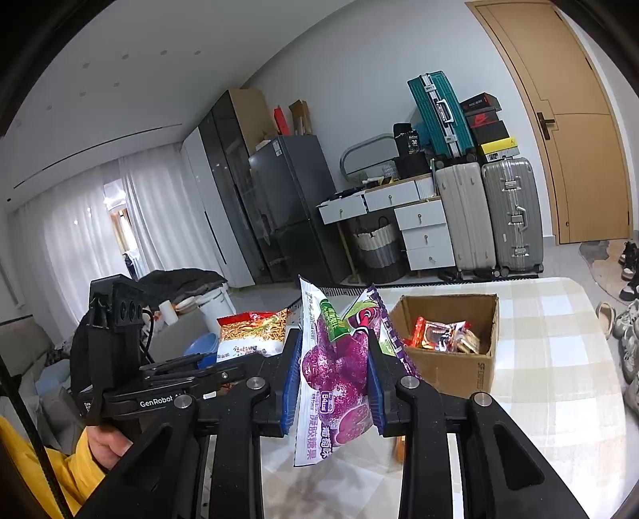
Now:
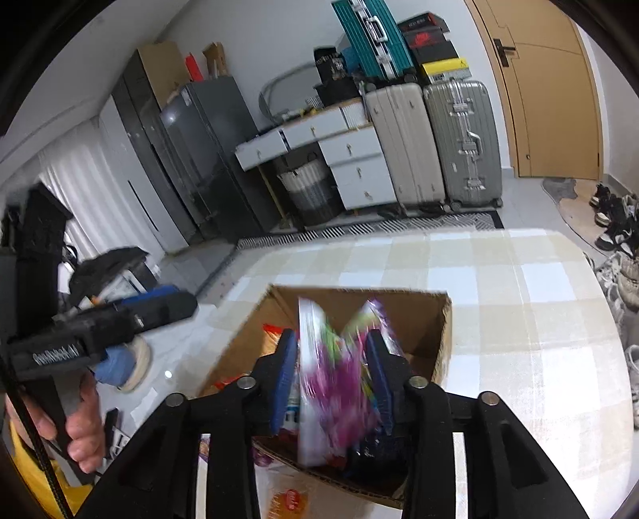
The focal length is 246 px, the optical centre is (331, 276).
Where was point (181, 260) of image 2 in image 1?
[245, 296]
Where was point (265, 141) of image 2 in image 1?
[348, 202]
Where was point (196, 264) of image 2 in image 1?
[259, 303]
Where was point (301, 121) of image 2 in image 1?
[380, 188]
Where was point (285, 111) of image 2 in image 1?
[363, 175]
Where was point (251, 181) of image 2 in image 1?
[329, 236]
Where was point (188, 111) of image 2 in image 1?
[276, 161]
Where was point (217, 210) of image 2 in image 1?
[291, 256]
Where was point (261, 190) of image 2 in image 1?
[336, 245]
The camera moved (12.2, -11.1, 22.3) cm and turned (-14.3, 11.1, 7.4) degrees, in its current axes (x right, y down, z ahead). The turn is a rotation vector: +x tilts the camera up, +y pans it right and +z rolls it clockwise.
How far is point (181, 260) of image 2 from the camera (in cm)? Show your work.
In image 1: (245, 296)
Lens distortion: too large to triangulate
Depth ≈ 268.4 cm
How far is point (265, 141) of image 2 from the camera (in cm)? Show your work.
In image 1: (348, 202)
Lens distortion: too large to triangulate
Depth ≈ 142.1 cm
